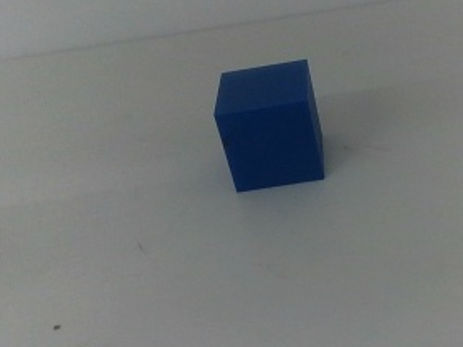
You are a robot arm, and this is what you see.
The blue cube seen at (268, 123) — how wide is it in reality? around 5.3 centimetres
